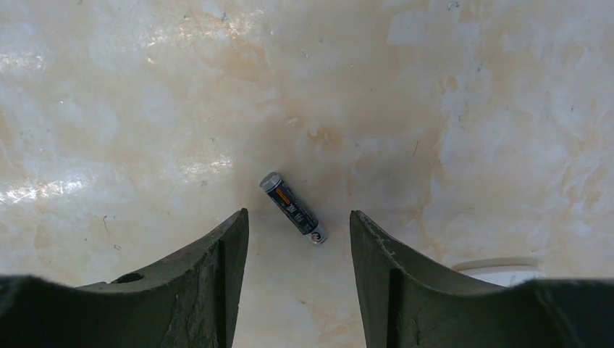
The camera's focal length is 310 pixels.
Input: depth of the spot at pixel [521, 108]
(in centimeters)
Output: 14.0 centimeters
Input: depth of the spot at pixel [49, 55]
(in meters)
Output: 0.129 meters
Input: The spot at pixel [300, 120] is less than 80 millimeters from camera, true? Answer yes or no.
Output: No
